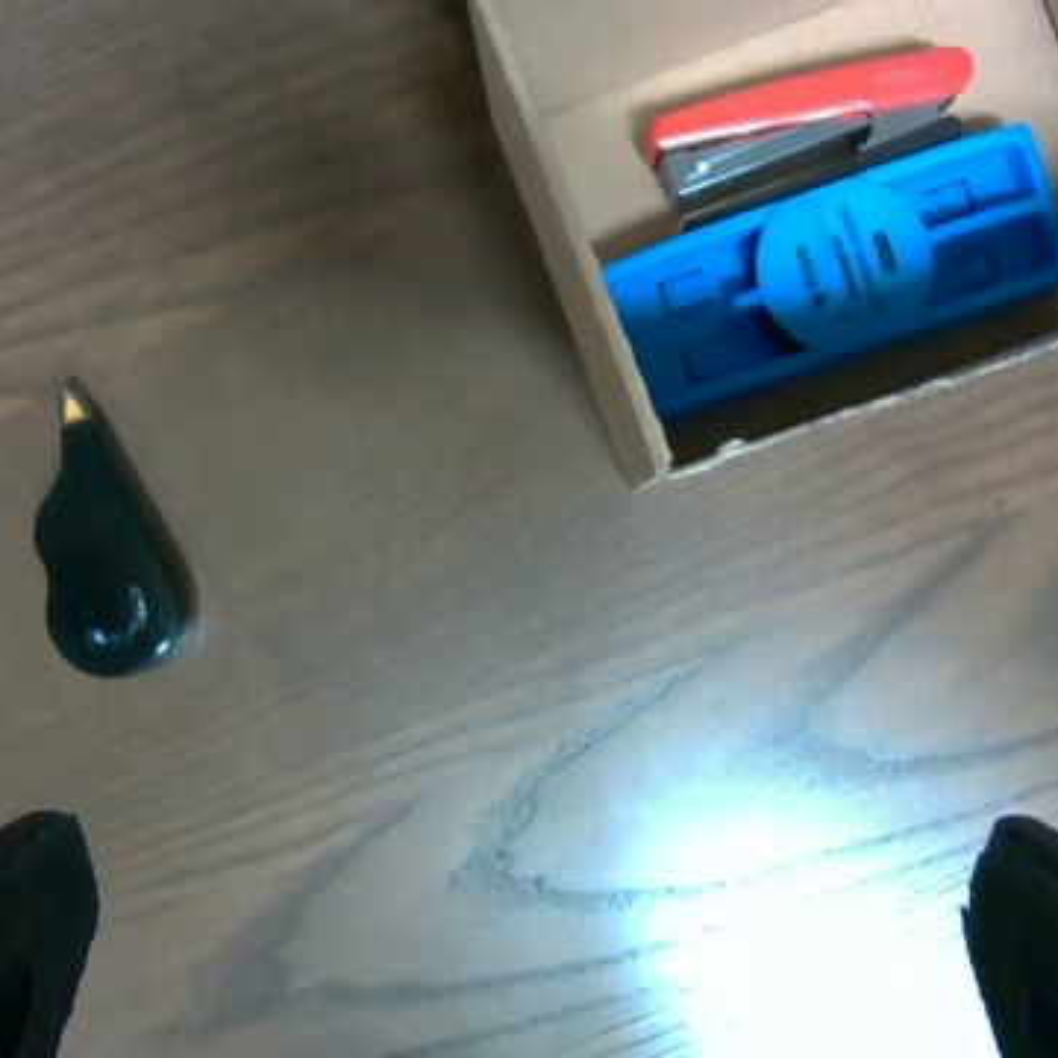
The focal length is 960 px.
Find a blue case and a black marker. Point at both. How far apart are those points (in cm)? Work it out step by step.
Blue case: at (897, 251), depth: about 29.1 cm
Black marker: at (119, 606), depth: about 31.0 cm
Offset across the image: about 27.0 cm
Depth offset = 31.0 - 29.1 = 1.9 cm
Total distance = sqrt(offset across the image^2 + depth offset^2) = sqrt(27.0^2 + 1.9^2) = 27.1 cm
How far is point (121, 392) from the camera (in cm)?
33.0
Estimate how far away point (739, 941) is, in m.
0.320
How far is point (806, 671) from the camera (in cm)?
32.0
